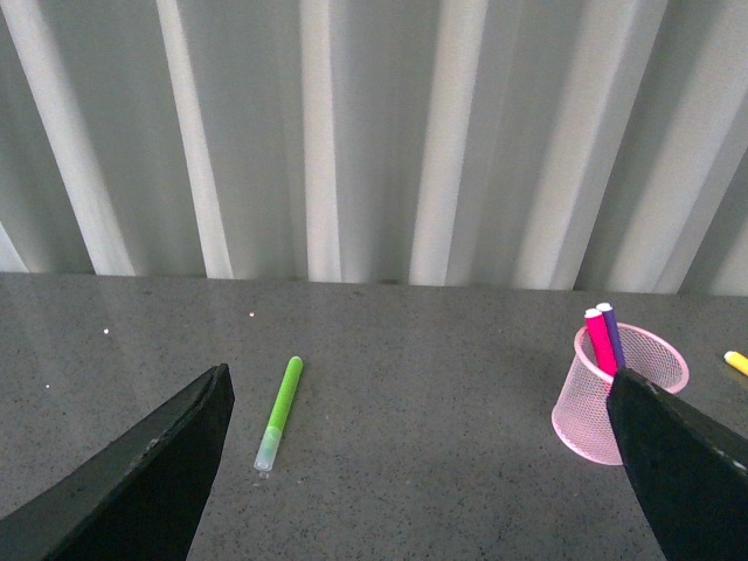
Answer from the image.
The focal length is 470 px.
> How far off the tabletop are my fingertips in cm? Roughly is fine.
The tips are 28 cm up.
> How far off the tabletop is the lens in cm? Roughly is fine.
The camera is at 35 cm.
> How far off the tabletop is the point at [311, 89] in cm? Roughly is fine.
It's 26 cm up.
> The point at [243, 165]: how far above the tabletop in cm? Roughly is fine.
It's 16 cm up.
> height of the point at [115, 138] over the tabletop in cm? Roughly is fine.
Its height is 19 cm.
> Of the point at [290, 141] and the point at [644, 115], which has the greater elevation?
The point at [644, 115] is higher.
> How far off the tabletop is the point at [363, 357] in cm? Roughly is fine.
Its height is 0 cm.
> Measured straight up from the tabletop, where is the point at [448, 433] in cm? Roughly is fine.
It's 0 cm up.
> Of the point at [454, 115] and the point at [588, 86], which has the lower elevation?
The point at [454, 115] is lower.
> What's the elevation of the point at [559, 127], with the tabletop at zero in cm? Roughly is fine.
Its height is 23 cm.
